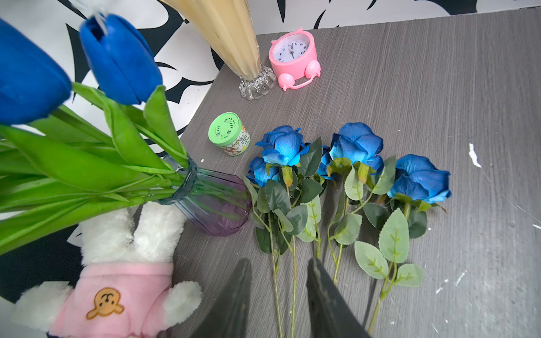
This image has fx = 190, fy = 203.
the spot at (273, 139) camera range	0.253 m
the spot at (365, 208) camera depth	0.241 m
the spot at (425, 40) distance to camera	0.362 m
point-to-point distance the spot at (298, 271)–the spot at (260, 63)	0.379 m
